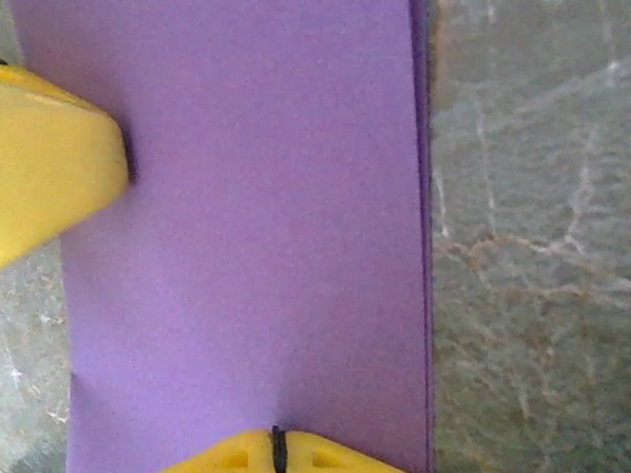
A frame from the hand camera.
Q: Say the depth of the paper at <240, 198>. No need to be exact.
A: 9cm
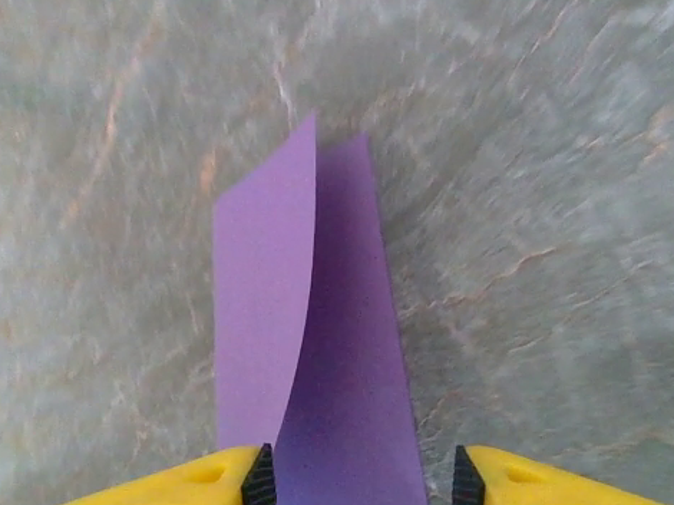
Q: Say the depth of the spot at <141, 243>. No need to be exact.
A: 31cm
